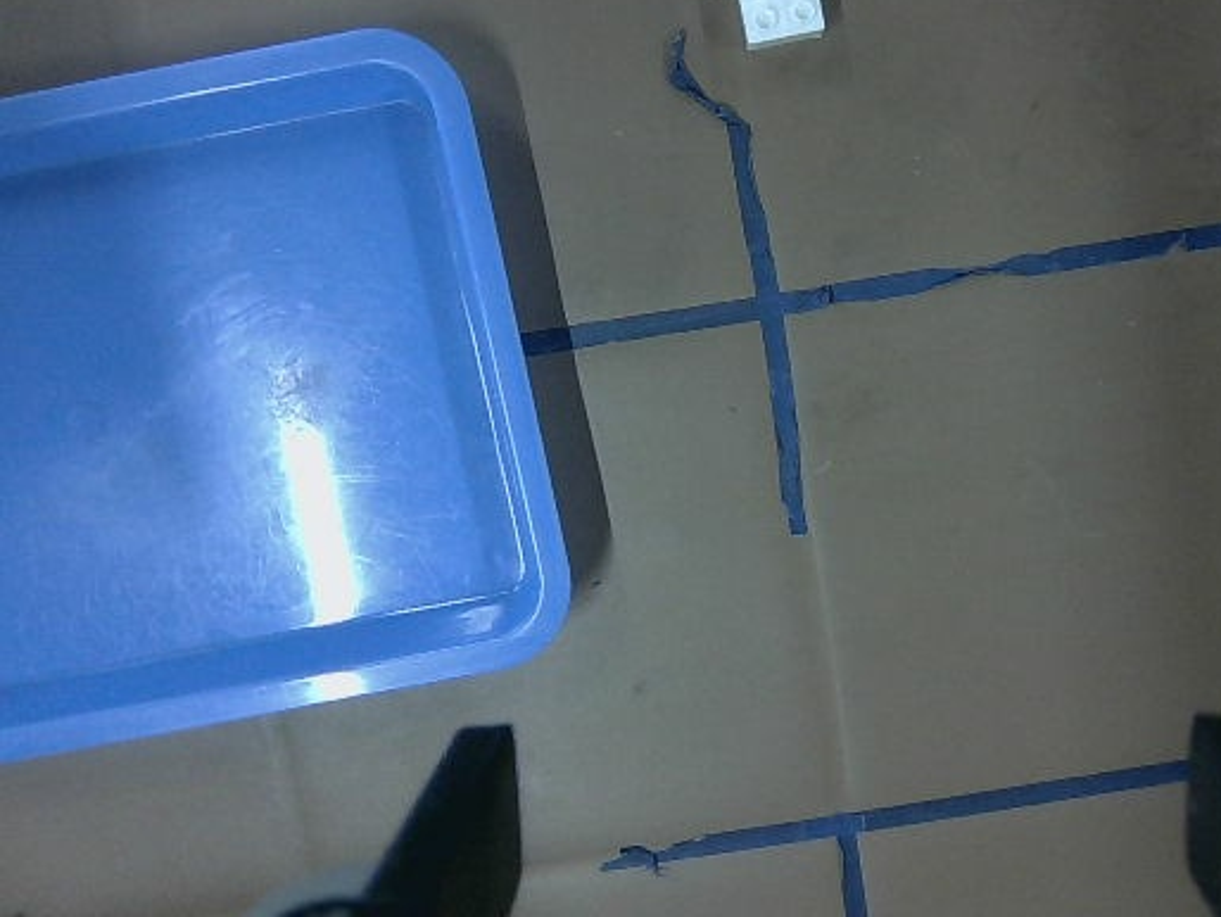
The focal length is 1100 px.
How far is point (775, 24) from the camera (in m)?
0.440
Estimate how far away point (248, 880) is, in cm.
49.7
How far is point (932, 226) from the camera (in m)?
0.469
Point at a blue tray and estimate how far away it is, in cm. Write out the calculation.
Location: (276, 500)
Endpoints: (171, 66), (292, 706)
Apparent size = √((292 - 171)² + (706 - 66)²) = 651 px
Actual size ≈ 26.1 cm
Depth = focal length · actual size / apparent size = 1100 · 26.1 / 651 = 44.1 cm
